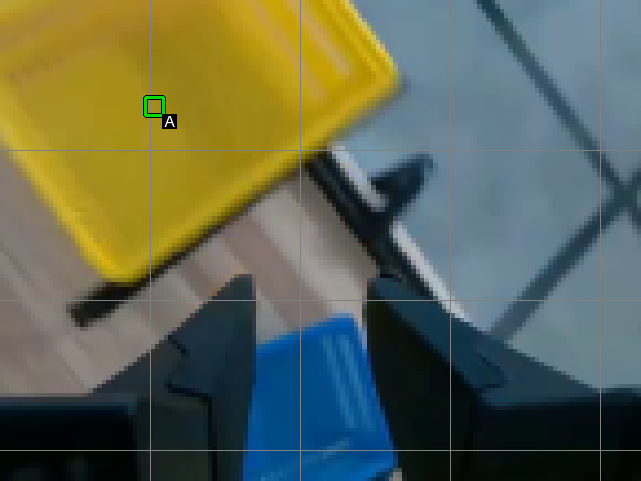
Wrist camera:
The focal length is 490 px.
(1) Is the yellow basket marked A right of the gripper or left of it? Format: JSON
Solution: {"result": "left"}
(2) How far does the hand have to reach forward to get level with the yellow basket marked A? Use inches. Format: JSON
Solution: {"result_in": 6.4}
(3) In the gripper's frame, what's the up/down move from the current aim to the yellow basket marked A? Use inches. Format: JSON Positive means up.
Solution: {"up_in": 0.7}
